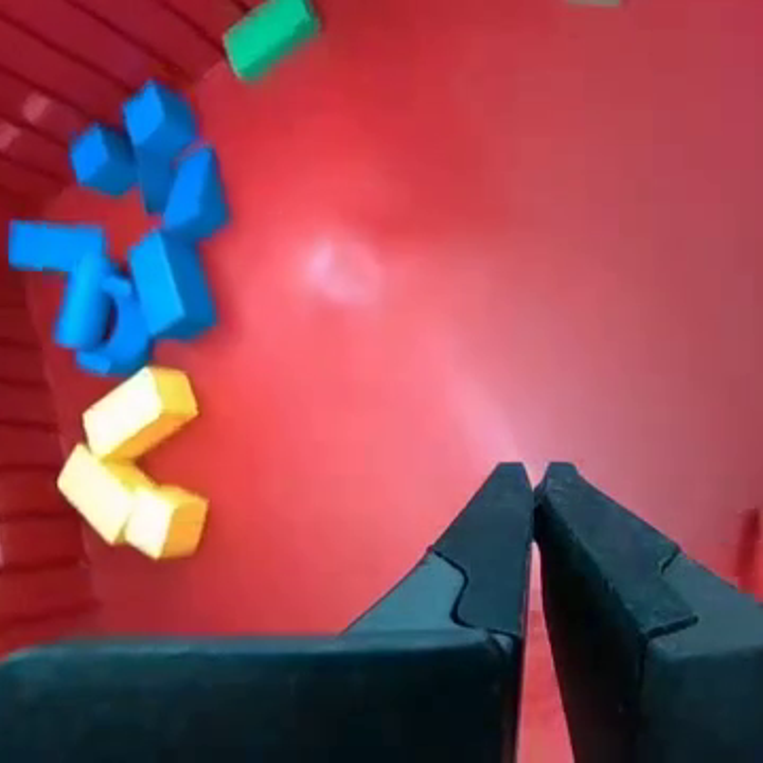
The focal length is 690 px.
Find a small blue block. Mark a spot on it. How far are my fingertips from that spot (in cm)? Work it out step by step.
Where the fingertips would meet: at (547, 490), depth ≈ 10.9 cm
Small blue block: at (170, 285), depth ≈ 27.6 cm
Forward = object depth − fingertip depth = 27.6 − 10.9 = 16.7 cm
Right of the fingertips ≈ -13.5 cm
Down from the fingertips ≈ -5.4 cm
Distance = √(forward² + right² + down²) = √(16.7² + (-13.5)² + (-5.4)²) = 22.1 cm
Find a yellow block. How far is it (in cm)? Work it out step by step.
Position in the image: (147, 410)
Opposite edges: (90, 449), (188, 378)
Apparent size = √((188 − 90)² + (449 − 378)²) = 121 px
Real size ≈ 4.9 cm
Distance = focal length × real size ÷ apparent size = 690 × 4.9 ÷ 121 = 27.9 cm
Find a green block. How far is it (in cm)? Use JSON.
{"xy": [263, 39], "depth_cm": 28.7}
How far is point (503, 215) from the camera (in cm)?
25.2
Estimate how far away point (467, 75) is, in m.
0.265
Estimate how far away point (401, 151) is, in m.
0.273
